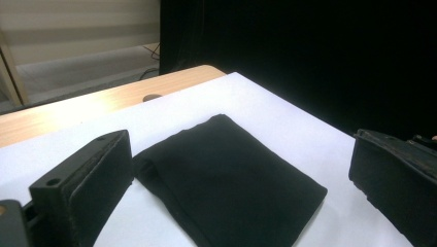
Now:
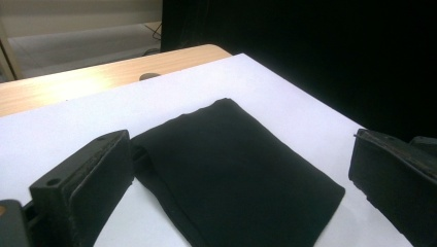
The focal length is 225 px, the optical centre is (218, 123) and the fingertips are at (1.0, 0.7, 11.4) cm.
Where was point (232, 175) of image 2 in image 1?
[227, 181]
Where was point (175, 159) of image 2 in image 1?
[177, 169]
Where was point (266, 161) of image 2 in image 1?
[257, 167]
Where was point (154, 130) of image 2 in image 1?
[157, 145]
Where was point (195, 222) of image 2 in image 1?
[196, 222]
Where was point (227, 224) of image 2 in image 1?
[223, 223]
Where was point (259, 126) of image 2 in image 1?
[250, 137]
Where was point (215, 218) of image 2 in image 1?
[214, 218]
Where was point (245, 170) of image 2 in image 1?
[239, 176]
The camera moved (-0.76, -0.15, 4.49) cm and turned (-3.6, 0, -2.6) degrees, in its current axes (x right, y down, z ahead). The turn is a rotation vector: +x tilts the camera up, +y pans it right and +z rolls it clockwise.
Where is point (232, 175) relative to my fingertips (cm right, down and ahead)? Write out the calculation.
In image 1: (227, 181)
Lens distortion: small
Without the rotation = (227, 181) rotated by (3.6, 0, 2.6) degrees = (225, 166)
Parallax in y = 166 - 175 = -9 px, too small to triangulate
Depth by eye ≈ 26.4 cm
Right of the camera = (x - centre x) * depth / focal length = (232 - 218) * 26.4 / 225 = 1.6 cm
Down from the camera = (y - centre y) * depth / focal length = (175 - 123) * 26.4 / 225 = 6.1 cm
Offset = (right, down, depth) - fingertips = (1.6, 6.1, 26.4) - (1.0, 0.7, 11.4) = (0.6, 5.4, 15.0) cm
Between the fingers? no
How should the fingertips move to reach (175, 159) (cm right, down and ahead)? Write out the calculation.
In image 1: (177, 169)
Lens distortion: small
Without the rotation = (177, 169) rotated by (3.6, 0, 2.6) degrees = (176, 153)
Parallax in y = 153 - 159 = -6 px, too small to triangulate
Depth by eye ≈ 25.2 cm
Right of the camera = (x - centre x) * depth / focal length = (175 - 218) * 25.2 / 225 = -4.8 cm
Down from the camera = (y - centre y) * depth / focal length = (159 - 123) * 25.2 / 225 = 4.0 cm
Offset = (right, down, depth) - fingertips = (-4.8, 4.0, 25.2) - (1.0, 0.7, 11.4) = (-5.8, 3.3, 13.8) cm
Between the fingers? no
